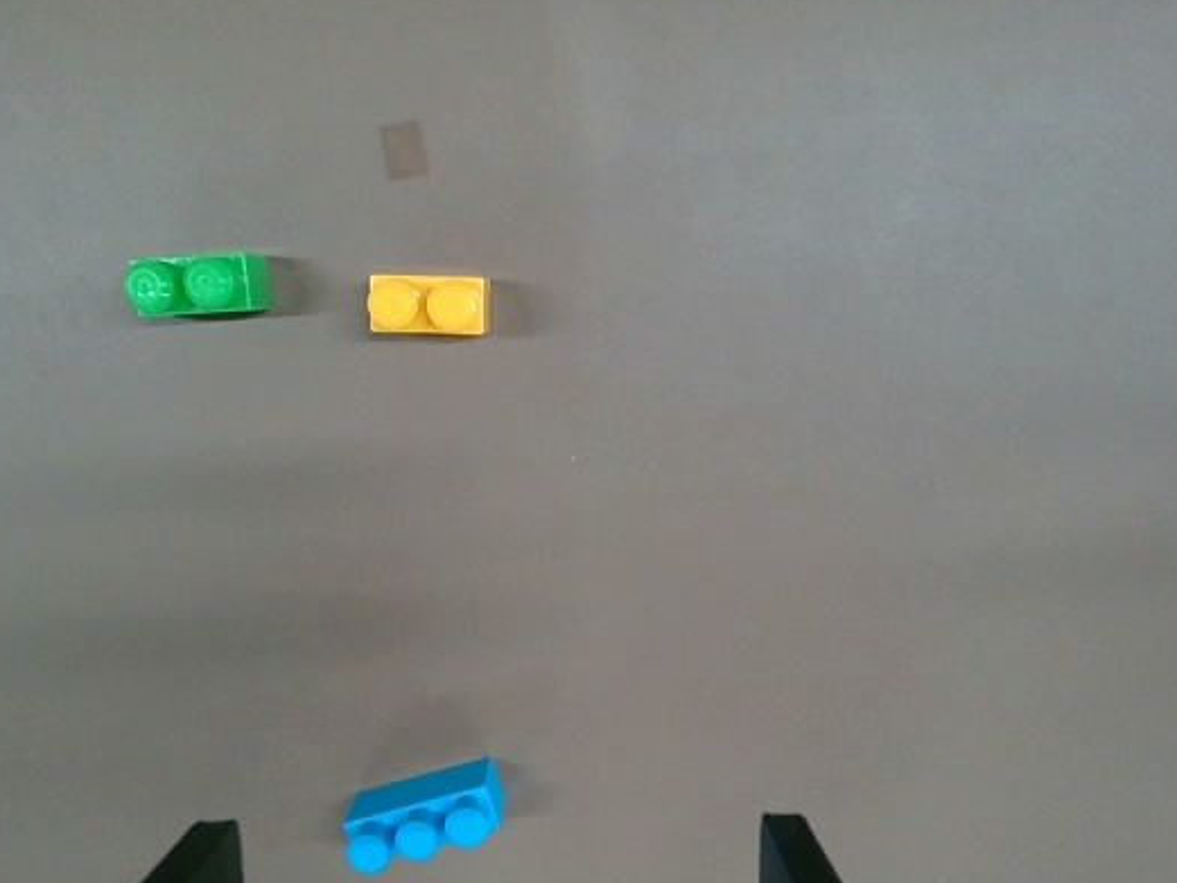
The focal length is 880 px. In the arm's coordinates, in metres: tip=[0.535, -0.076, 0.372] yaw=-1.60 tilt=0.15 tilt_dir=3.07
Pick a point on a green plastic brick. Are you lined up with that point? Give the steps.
Green plastic brick: at (215, 283)
Where the gripper would land: (546, 459)
Offset right in the picture ≈ -0.169 m
Offset up in the picture ≈ 0.108 m
Picture right, in the arm's axes = (cos(yaw), sin(yaw)) = (cos(-1.60), sin(-1.60)) = (-0.029, -1.000)
Picture up, in the arm's axes = (-sin(yaw), cos(yaw)) = (1.000, -0.029)
Move = offset right × picture right + offset up × picture up = -0.169 × (-0.029, -1.000) + 0.108 × (1.000, -0.029) = (0.113, 0.166) m
Goal = tip + move = (0.535, -0.076) + (0.113, 0.166) = (0.648, 0.090) m
Distance to move = √(0.113² + 0.166²) = 0.201 m
Lined up (within 0.02 m)? 0.201 ≥ 0.02, so no
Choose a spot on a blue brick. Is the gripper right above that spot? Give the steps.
Blue brick: at (405, 818)
Where the gripper would land: (546, 459)
Offset right in the picture ≈ -0.094 m
Offset up in the picture ≈ -0.220 m
Picture right, in the arm's axes = (cos(yaw), sin(yaw)) = (cos(-1.60), sin(-1.60)) = (-0.029, -1.000)
Picture up, in the arm's axes = (-sin(yaw), cos(yaw)) = (1.000, -0.029)
Move = offset right × picture right + offset up × picture up = -0.094 × (-0.029, -1.000) + (-0.220) × (1.000, -0.029) = (-0.217, 0.100) m
Goal = tip + move = (0.535, -0.076) + (-0.217, 0.100) = (0.318, 0.024) m
Distance to move = √((-0.217)² + 0.100²) = 0.239 m
Lined up (within 0.02 m)? 0.239 ≥ 0.02, so no
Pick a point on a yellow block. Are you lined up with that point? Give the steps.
Yellow block: at (405, 301)
Where the gripper would land: (546, 459)
Offset right in the picture ≈ -0.072 m
Offset up in the picture ≈ 0.096 m
Picture right, in the arm's axes = (cos(yaw), sin(yaw)) = (cos(-1.60), sin(-1.60)) = (-0.029, -1.000)
Picture up, in the arm's axes = (-sin(yaw), cos(yaw)) = (1.000, -0.029)
Move = offset right × picture right + offset up × picture up = -0.072 × (-0.029, -1.000) + 0.096 × (1.000, -0.029) = (0.098, 0.069) m
Goal = tip + move = (0.535, -0.076) + (0.098, 0.069) = (0.633, -0.007) m
Distance to move = √(0.098² + 0.069²) = 0.120 m
Lined up (within 0.02 m)? 0.120 ≥ 0.02, so no
